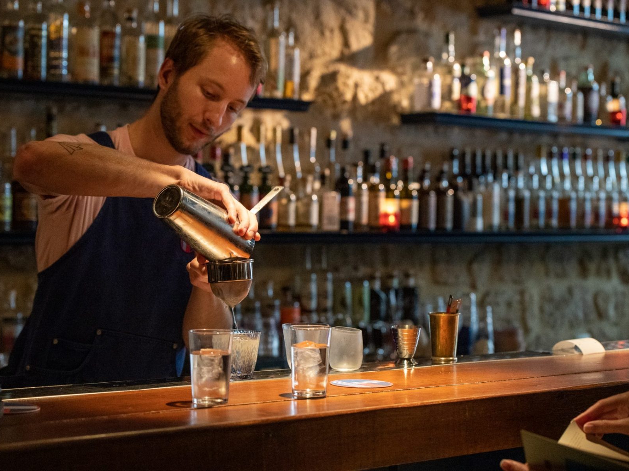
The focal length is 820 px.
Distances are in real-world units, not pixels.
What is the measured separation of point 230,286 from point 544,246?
11.0 feet

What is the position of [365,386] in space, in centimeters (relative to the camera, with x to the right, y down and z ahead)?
(9, 27, 146)

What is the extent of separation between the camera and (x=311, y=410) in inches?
48.2

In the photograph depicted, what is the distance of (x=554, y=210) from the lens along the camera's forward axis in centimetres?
418

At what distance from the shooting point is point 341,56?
3.76 metres

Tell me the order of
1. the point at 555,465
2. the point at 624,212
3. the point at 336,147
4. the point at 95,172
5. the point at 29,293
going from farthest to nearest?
the point at 624,212
the point at 336,147
the point at 29,293
the point at 95,172
the point at 555,465

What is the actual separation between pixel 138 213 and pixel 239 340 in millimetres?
629

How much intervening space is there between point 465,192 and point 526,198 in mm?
456

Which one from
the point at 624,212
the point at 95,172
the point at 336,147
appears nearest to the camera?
the point at 95,172

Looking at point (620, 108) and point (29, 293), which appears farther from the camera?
point (620, 108)

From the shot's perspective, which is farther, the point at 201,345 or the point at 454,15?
the point at 454,15

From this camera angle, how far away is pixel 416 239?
11.9 ft

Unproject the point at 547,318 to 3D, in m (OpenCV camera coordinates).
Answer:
(1.27, 0.45, 4.47)

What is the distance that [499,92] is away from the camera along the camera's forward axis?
155 inches

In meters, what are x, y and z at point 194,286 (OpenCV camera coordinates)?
(-0.29, 0.12, 1.95)

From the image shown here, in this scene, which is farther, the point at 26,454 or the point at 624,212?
the point at 624,212

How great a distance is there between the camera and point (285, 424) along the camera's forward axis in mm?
1166

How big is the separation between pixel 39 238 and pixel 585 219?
315 cm

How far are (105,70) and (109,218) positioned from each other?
1173 millimetres

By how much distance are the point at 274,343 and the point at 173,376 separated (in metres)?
1.36

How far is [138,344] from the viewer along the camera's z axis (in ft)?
6.30

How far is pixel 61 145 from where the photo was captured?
1.61m

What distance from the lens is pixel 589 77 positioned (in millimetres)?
4419
